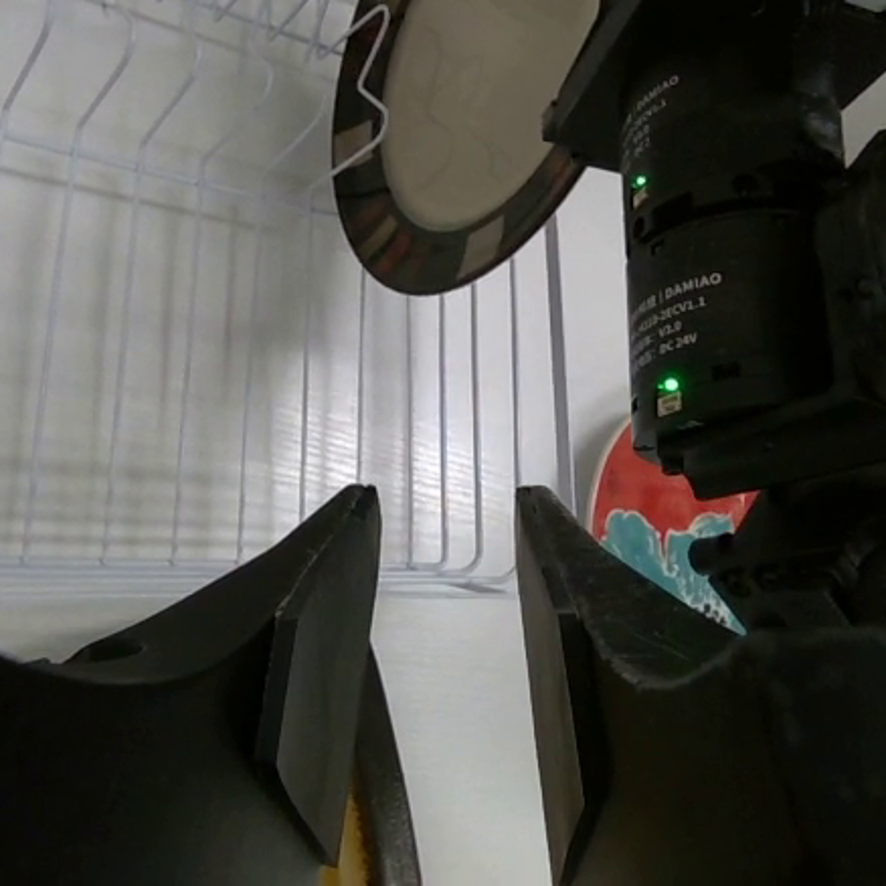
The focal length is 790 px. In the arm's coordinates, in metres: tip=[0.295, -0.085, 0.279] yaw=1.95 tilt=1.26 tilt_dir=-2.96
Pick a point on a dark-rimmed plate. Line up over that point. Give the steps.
Dark-rimmed plate: at (480, 87)
Going straight down, the gripper lands at: (169, 600)
Gap right in the picture ~ 0.080 m
Gap up in the picture ~ 0.215 m
Picture right, in the arm's axes = (cos(yaw), sin(yaw)) = (cos(1.95), sin(1.95)) = (-0.370, 0.929)
Picture up, in the arm's axes = (-sin(yaw), cos(yaw)) = (-0.929, -0.370)
Move = gap right * picture right + gap up * picture up = 0.080 * (-0.370, 0.929) + 0.215 * (-0.929, -0.370) = (-0.229, -0.005) m
New position = tip + move = (0.295, -0.085) + (-0.229, -0.005) = (0.066, -0.090) m
Distance to move = sqrt((-0.229)**2 + (-0.005)**2) = 0.229 m
Lined up to begin with (within 0.02 m)? 0.229 >= 0.02, so no
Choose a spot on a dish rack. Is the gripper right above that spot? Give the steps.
Dish rack: at (126, 219)
Going straight down, the gripper lands at: (169, 600)
Gap right in the picture ~ -0.043 m
Gap up in the picture ~ 0.184 m
Picture right, in the arm's axes = (cos(yaw), sin(yaw)) = (cos(1.95), sin(1.95)) = (-0.370, 0.929)
Picture up, in the arm's axes = (-sin(yaw), cos(yaw)) = (-0.929, -0.370)
Move = gap right * picture right + gap up * picture up = -0.043 * (-0.370, 0.929) + 0.184 * (-0.929, -0.370) = (-0.155, -0.108) m
New position = tip + move = (0.295, -0.085) + (-0.155, -0.108) = (0.140, -0.193) m
Distance to move = sqrt((-0.155)**2 + (-0.108)**2) = 0.189 m
Lined up (within 0.02 m)? 0.189 >= 0.02, so no
